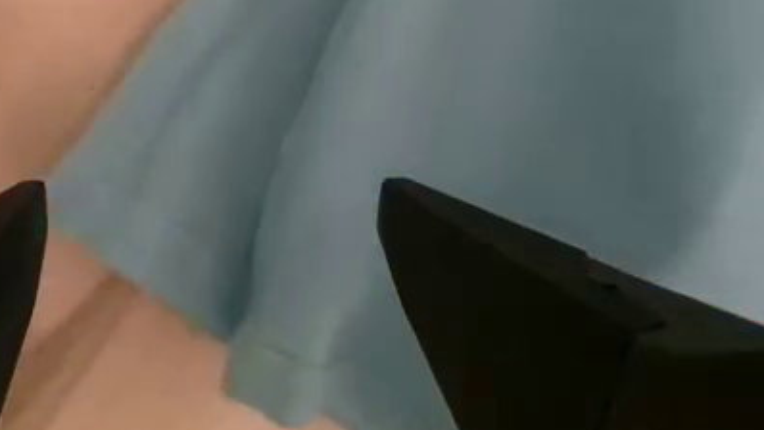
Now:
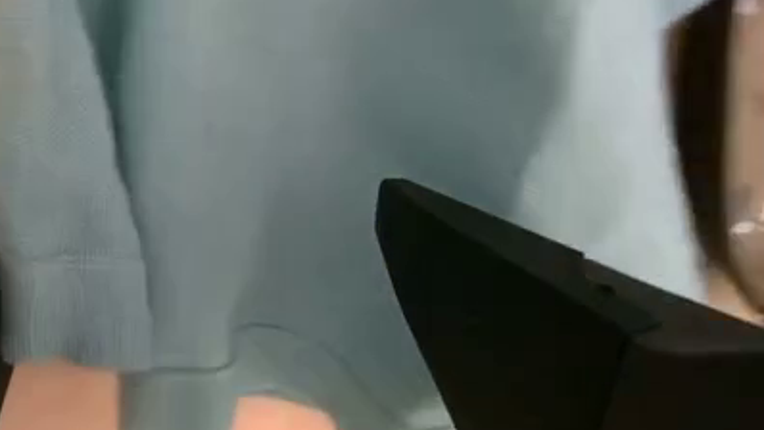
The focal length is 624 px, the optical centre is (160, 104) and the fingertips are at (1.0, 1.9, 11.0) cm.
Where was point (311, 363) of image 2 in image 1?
[397, 418]
